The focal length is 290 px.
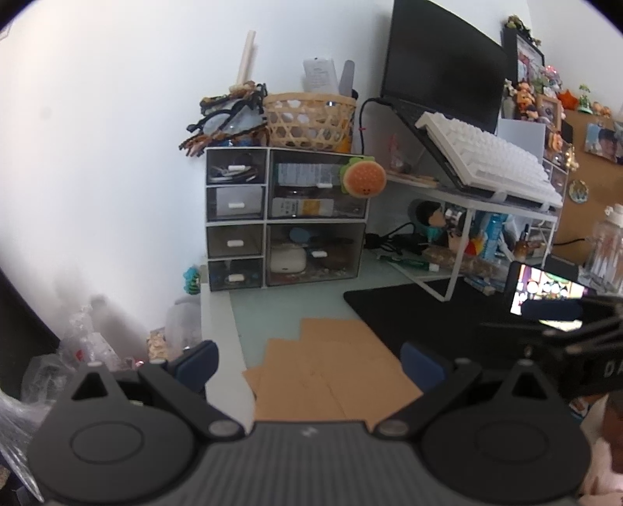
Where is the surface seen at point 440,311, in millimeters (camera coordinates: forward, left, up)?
(358, -176, -50)

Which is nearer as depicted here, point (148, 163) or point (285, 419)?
point (285, 419)

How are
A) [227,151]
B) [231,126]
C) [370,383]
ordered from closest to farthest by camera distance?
[370,383], [227,151], [231,126]

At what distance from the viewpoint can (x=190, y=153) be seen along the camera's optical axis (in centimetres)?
38.0

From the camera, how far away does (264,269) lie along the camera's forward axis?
380 mm

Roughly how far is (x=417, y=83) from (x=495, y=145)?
182mm

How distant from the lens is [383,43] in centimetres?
42.2

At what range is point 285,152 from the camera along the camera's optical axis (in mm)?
327

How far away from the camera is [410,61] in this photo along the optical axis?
1.271 ft

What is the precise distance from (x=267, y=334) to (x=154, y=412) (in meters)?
0.243

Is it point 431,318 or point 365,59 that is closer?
point 431,318

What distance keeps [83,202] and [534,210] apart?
0.792 m

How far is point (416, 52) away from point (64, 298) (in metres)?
0.821

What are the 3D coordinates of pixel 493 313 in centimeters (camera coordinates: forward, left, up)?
(35.6, -26.9, -5.7)

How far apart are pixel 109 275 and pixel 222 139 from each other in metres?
0.344

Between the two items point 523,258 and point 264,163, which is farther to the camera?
point 523,258

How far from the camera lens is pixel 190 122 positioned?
0.392m

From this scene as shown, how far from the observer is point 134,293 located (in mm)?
475

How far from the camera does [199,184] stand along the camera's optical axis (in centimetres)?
44.0

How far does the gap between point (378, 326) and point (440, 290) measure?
166 millimetres

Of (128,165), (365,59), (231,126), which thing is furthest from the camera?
(365,59)

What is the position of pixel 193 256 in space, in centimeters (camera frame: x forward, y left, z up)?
(48.6, 20.9, 3.2)

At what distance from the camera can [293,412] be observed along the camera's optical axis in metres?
0.202
